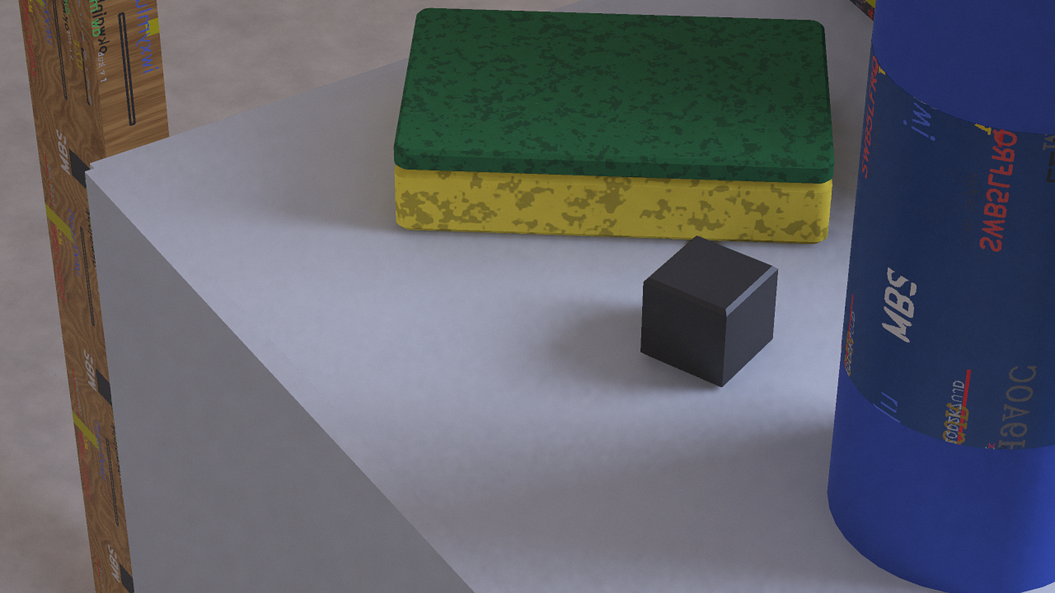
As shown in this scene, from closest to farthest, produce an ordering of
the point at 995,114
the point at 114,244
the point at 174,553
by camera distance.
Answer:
the point at 995,114
the point at 114,244
the point at 174,553

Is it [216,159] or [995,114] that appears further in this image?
[216,159]

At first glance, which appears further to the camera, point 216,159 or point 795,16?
point 795,16

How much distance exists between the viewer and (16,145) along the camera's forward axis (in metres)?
2.90

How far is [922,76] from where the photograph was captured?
1.554 ft

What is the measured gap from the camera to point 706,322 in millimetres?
583

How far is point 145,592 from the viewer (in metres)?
0.74

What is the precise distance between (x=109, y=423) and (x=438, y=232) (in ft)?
4.92

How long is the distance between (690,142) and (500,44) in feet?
0.21

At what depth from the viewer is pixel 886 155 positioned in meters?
0.49

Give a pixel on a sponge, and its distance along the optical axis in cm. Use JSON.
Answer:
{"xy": [616, 126], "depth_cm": 63.5}

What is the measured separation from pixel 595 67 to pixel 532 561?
0.529 ft

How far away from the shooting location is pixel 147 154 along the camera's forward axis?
66.9 centimetres

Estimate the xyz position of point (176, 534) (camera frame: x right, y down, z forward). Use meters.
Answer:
(-0.095, 0.065, 0.697)

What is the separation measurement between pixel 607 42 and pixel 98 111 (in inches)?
49.41

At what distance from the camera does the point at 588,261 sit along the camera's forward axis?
0.63 m

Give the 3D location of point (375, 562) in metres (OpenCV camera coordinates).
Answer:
(-0.034, 0.060, 0.579)

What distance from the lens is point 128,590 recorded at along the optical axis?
221.5 centimetres
